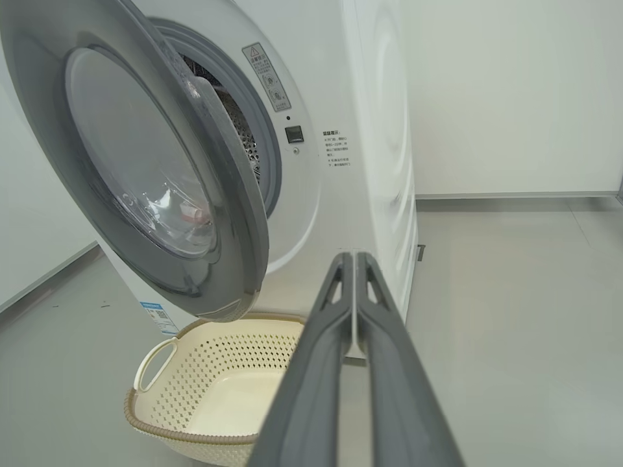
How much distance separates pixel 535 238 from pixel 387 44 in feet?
1.963

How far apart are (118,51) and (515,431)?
60.6 centimetres

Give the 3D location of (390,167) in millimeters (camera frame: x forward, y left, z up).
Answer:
(445, -110, 93)

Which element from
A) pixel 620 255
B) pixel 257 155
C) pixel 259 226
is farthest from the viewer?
pixel 620 255

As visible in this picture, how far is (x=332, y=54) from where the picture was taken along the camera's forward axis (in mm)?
287

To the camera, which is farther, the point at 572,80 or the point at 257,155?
the point at 572,80

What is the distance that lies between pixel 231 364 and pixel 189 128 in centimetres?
49.3

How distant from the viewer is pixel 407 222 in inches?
24.00

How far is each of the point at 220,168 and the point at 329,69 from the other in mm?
145

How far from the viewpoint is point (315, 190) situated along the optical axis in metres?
0.386

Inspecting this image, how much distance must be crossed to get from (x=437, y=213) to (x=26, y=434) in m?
1.047

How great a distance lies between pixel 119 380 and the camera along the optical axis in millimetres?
672

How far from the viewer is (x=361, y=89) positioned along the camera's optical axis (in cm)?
31.2

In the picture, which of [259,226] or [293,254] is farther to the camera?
[293,254]

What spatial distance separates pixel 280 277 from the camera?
0.492 m

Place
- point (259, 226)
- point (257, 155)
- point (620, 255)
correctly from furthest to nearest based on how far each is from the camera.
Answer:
point (620, 255) → point (257, 155) → point (259, 226)

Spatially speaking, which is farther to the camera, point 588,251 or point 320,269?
point 588,251

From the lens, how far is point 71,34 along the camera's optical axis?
11.55 inches

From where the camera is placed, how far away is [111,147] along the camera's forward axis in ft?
1.366

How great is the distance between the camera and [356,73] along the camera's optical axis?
297 millimetres

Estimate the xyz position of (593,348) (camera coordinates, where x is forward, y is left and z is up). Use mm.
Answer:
(467, -450, -185)

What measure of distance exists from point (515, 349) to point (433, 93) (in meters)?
0.589

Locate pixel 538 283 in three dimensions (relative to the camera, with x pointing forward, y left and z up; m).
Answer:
(0.606, -0.455, -0.102)
